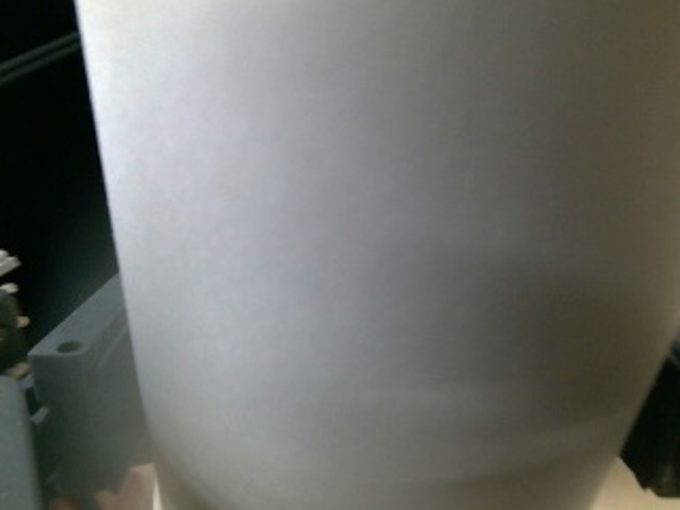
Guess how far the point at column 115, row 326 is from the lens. The point at column 115, row 326 sits about 70mm away.
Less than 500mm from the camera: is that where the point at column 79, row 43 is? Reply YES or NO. NO
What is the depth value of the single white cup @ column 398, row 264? Looks like 45mm.
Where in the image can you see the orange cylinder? There isn't an orange cylinder in this view.
